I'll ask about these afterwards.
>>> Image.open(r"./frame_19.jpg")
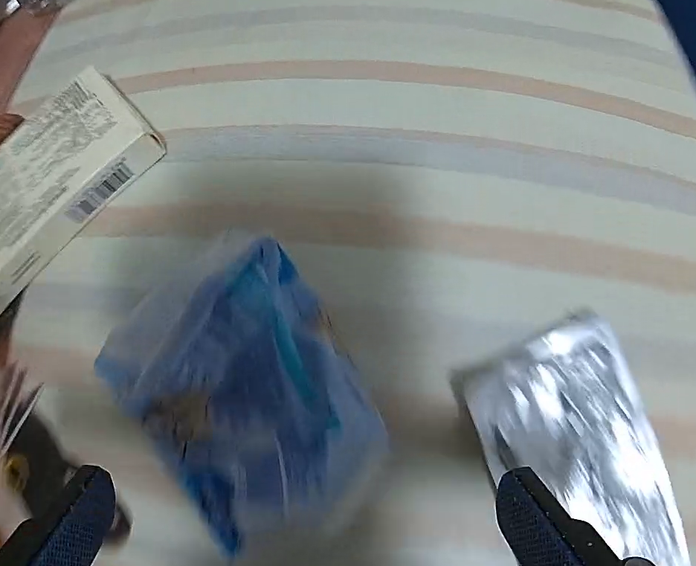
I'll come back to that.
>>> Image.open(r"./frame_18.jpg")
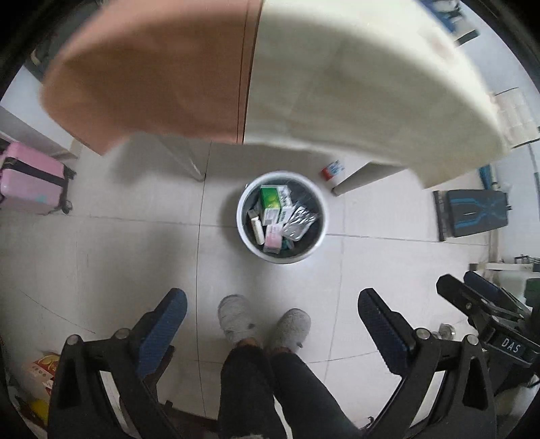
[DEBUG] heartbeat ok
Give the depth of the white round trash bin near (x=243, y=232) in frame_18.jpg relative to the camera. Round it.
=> Approximately 52 centimeters
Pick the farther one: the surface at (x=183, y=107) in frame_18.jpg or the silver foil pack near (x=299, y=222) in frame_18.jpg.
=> The silver foil pack near (x=299, y=222) in frame_18.jpg
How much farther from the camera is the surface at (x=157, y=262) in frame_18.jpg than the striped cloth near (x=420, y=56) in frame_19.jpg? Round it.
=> 53 centimeters
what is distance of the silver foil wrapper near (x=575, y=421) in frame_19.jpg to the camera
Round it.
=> Approximately 14 centimeters
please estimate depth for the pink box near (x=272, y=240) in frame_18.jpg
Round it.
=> Approximately 55 centimeters
